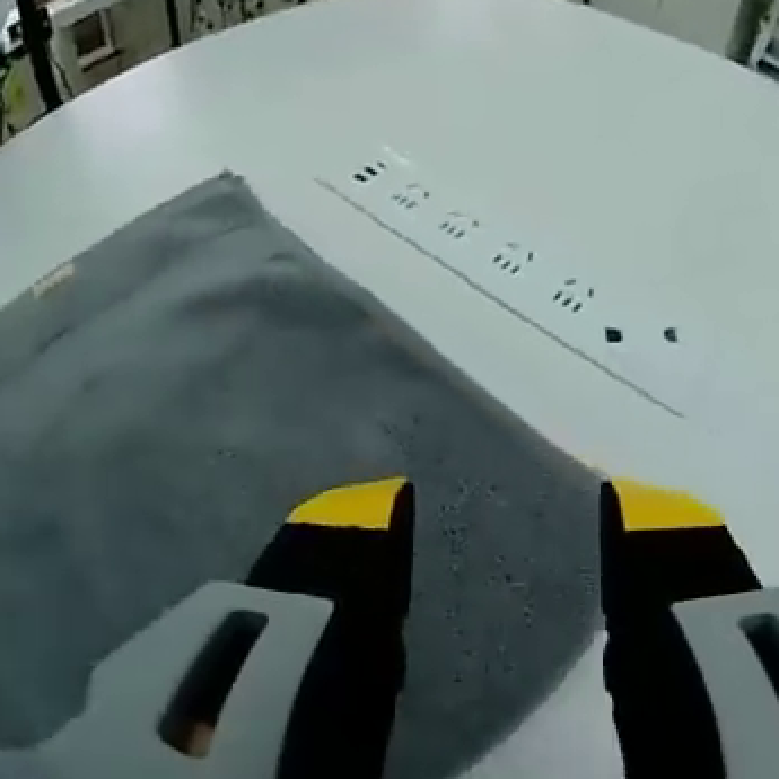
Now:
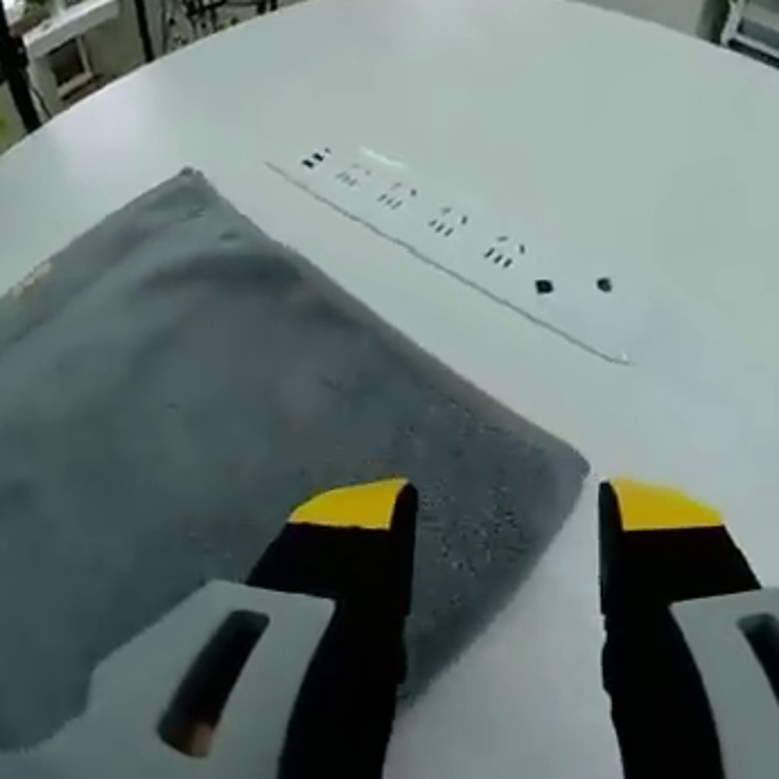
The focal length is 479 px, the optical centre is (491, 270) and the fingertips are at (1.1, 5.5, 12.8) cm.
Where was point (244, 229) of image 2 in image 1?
[294, 247]
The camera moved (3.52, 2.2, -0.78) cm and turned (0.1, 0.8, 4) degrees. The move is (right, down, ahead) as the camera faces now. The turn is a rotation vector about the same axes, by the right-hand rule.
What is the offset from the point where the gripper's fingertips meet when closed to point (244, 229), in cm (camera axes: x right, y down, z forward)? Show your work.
Match in image 1: (294, 247)
Lens distortion: too large to triangulate
Depth ≈ 27.6 cm
Right of the camera ≈ -15.7 cm
Down from the camera ≈ -2.7 cm
Offset = (right, down, depth) - fingertips = (-15.7, -2.7, 27.6) - (1.1, 5.5, 12.8) = (-16.8, -8.2, 14.8) cm
Between the fingers? no
